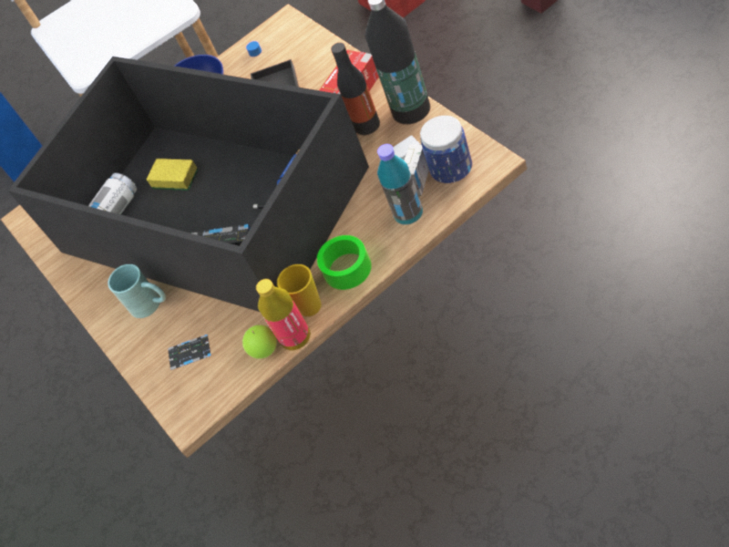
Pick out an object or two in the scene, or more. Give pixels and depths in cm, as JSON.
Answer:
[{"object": "bottle", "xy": [282, 315], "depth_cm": 177.1}, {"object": "box", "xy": [417, 166], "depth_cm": 196.0}]

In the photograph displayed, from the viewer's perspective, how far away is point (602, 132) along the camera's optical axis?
2.789 meters

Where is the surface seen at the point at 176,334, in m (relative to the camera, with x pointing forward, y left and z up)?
(1.960, 0.379, -0.122)

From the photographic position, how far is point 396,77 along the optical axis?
6.599 feet

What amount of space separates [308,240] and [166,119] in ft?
1.907

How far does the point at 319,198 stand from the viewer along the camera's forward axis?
76.02 inches

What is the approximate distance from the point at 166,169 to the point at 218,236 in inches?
10.59

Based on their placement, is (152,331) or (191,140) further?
(191,140)

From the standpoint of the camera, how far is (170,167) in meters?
2.191

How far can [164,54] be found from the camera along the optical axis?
11.622 ft

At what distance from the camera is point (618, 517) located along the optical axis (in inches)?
84.62

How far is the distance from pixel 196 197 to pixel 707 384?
1256mm

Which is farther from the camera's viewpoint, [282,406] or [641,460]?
[282,406]

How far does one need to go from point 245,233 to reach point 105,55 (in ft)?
3.714

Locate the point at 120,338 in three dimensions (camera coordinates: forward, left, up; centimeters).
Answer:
(199.1, 49.9, -13.3)

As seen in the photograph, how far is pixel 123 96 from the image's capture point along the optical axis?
7.285ft

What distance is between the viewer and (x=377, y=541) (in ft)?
7.427
